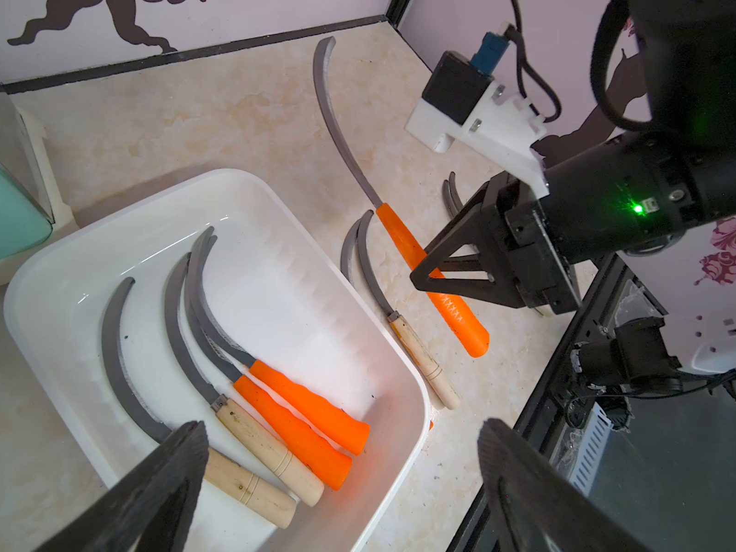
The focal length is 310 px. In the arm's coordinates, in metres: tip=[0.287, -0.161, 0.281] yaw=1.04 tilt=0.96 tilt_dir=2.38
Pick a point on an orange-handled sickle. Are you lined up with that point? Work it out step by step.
Orange-handled sickle: pixel (463, 323)
Going straight down, the gripper lands at: (261, 430)
Gap right in the picture ~ 0.137 m
Gap up in the picture ~ 0.073 m
Picture right, in the arm's axes = (cos(yaw), sin(yaw)) = (cos(1.04), sin(1.04)) = (0.506, 0.862)
Picture up, in the arm's axes = (-sin(yaw), cos(yaw)) = (-0.862, 0.506)
Move = gap right * picture right + gap up * picture up = 0.137 * (0.506, 0.862) + 0.073 * (-0.862, 0.506) = (0.006, 0.155) m
Goal = tip + move = (0.287, -0.161) + (0.006, 0.155) = (0.293, -0.006) m
Distance to move = sqrt(0.006**2 + 0.155**2) = 0.155 m
Lined up (within 0.02 m)? 0.155 >= 0.02, so no
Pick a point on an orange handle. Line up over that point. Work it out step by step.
Orange handle: pixel (325, 461)
Going straight down, the gripper lands at: (261, 430)
Gap right in the picture ~ 0.065 m
Gap up in the picture ~ -0.026 m
Picture right, in the arm's axes = (cos(yaw), sin(yaw)) = (cos(1.04), sin(1.04)) = (0.506, 0.862)
Picture up, in the arm's axes = (-sin(yaw), cos(yaw)) = (-0.862, 0.506)
Move = gap right * picture right + gap up * picture up = 0.065 * (0.506, 0.862) + (-0.026) * (-0.862, 0.506) = (0.055, 0.043) m
Goal = tip + move = (0.287, -0.161) + (0.055, 0.043) = (0.342, -0.118) m
Distance to move = sqrt(0.055**2 + 0.043**2) = 0.070 m
Lined up before moving (within 0.02 m)? 0.070 >= 0.02, so no
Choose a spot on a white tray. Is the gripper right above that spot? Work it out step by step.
White tray: pixel (285, 303)
Going straight down, the gripper lands at: (261, 430)
Gap right in the picture ~ 0.016 m
Gap up in the picture ~ 0.130 m
Picture right, in the arm's axes = (cos(yaw), sin(yaw)) = (cos(1.04), sin(1.04)) = (0.506, 0.862)
Picture up, in the arm's axes = (-sin(yaw), cos(yaw)) = (-0.862, 0.506)
Move = gap right * picture right + gap up * picture up = 0.016 * (0.506, 0.862) + 0.130 * (-0.862, 0.506) = (-0.104, 0.080) m
Goal = tip + move = (0.287, -0.161) + (-0.104, 0.080) = (0.183, -0.081) m
Distance to move = sqrt((-0.104)**2 + 0.080**2) = 0.131 m
Lined up (within 0.02 m)? 0.131 >= 0.02, so no
